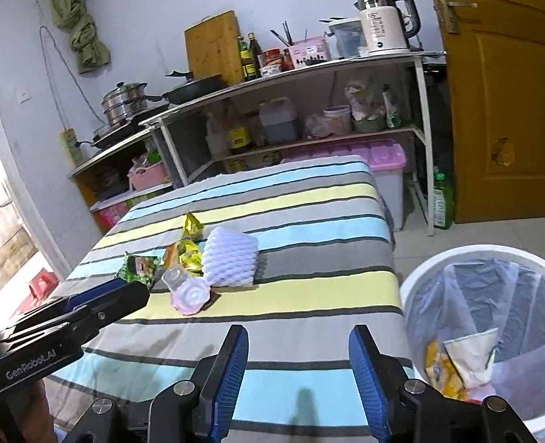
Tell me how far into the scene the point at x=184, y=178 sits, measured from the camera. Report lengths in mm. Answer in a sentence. From where the picture was taken, the point at x=184, y=178 is about 1210 millimeters away.
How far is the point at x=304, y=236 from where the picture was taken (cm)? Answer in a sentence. Measured from the camera, the point at x=304, y=236 is 33.9 centimeters away.
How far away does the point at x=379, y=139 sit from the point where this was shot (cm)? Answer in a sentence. From the viewpoint of this photo, the point at x=379, y=139 is 121.9 centimeters away.
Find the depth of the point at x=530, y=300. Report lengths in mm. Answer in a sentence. The depth of the point at x=530, y=300 is 239 millimeters.
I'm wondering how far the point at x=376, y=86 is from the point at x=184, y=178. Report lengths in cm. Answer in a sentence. Measured point to point, the point at x=184, y=178 and the point at x=376, y=86 are 92.5 centimeters apart.
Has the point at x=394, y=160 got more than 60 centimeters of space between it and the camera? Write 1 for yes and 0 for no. 1
